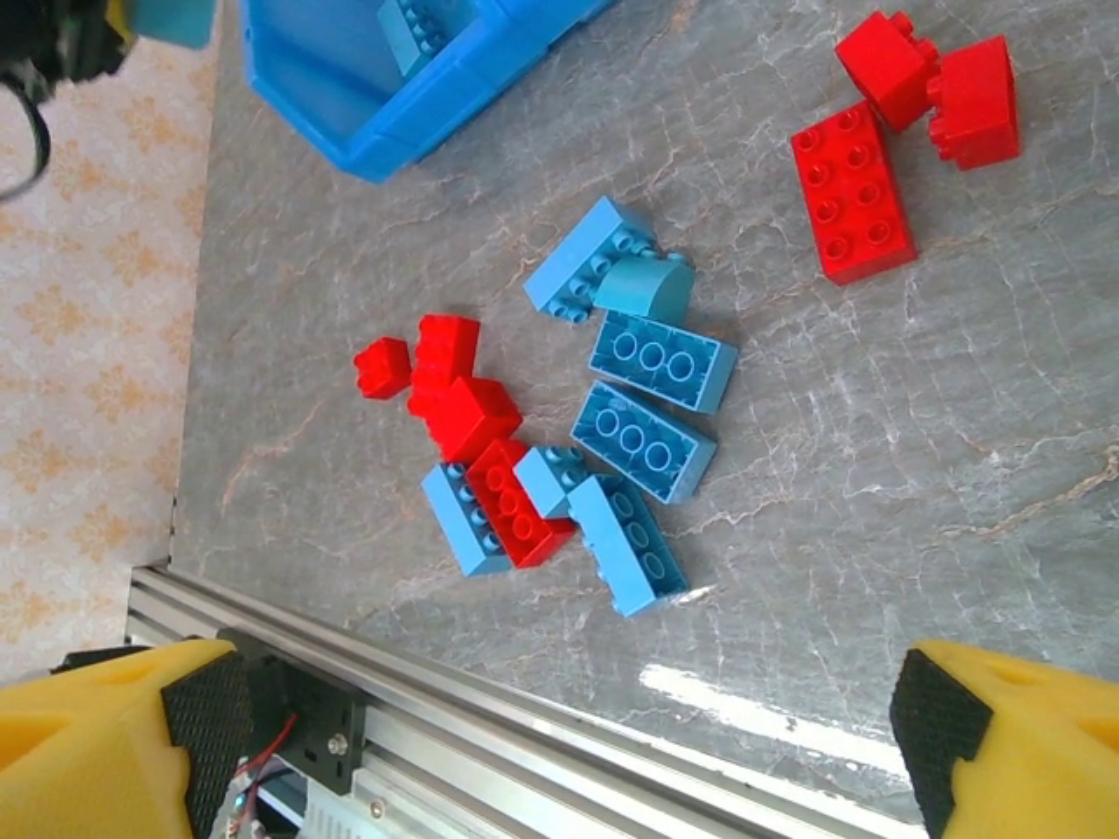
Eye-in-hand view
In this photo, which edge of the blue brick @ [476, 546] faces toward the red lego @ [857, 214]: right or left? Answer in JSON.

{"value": "right"}

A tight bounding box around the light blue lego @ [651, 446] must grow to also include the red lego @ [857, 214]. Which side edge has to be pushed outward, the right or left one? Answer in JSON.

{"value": "right"}

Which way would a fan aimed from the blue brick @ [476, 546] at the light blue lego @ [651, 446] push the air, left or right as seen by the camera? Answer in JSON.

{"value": "right"}

